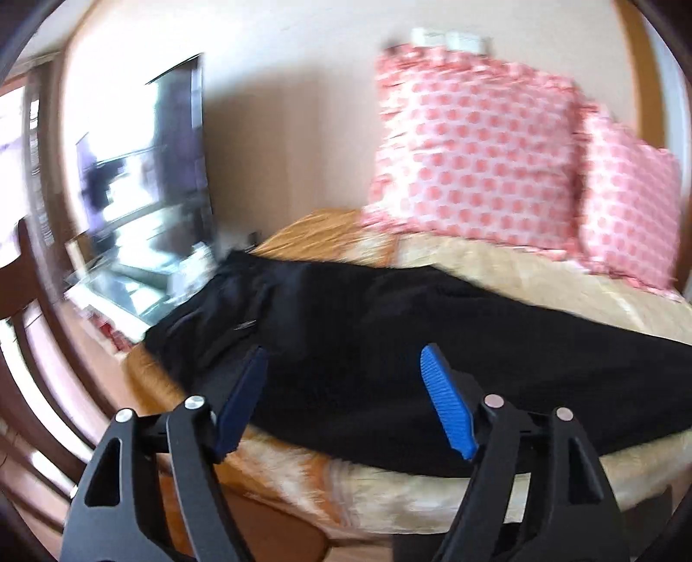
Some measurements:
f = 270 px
<question>Compute the depth of the television seen at 143,173 in camera coordinates. Report lengths in meters.</question>
<answer>0.764 metres</answer>
<question>distance the point at 372,342 and the television seen at 143,173
Report lengths in meters.</question>
<answer>1.087 metres</answer>
<question>Out of the point at 357,396 and the point at 227,268, which one is the farther away?</question>
<answer>The point at 227,268</answer>
<question>the camera and the bed seen at 498,277 less than 0.3 metres apart? True or false?</question>
<answer>False</answer>
